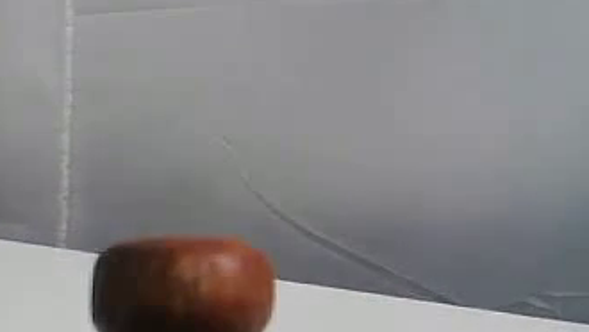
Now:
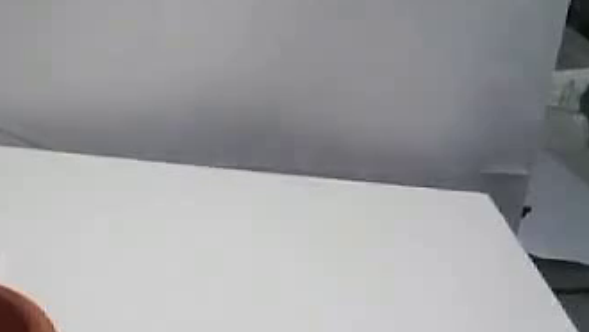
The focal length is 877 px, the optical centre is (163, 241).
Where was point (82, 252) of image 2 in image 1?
out of view
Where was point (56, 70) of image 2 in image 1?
[382, 186]
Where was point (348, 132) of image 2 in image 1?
out of view
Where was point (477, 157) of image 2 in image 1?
out of view
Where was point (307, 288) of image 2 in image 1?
out of view
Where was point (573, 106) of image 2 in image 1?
out of view
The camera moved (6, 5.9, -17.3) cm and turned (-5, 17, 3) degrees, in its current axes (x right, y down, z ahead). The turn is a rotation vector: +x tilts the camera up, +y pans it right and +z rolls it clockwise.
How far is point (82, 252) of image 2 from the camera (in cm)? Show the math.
Same point in image 1: out of view, so can't triangulate
Depth ≈ 56.9 cm
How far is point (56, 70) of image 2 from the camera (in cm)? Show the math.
Same point in image 1: (382, 186)
Lens distortion: small
Corrected for the turn = (382, 186) rotated by (5, -17, -3) degrees = (113, 106)
Parallax in x = 113 - 56 = 57 px
Pixels from centre = 113 - 163 = -50 px
Depth = (focal length * move right - pixels from centre * move ahead) / parallax = (877 * 6 - (-50) * (-17.3)) / 57 = (5262 - 865) / 57 = 4397 / 57 = 77.1 cm
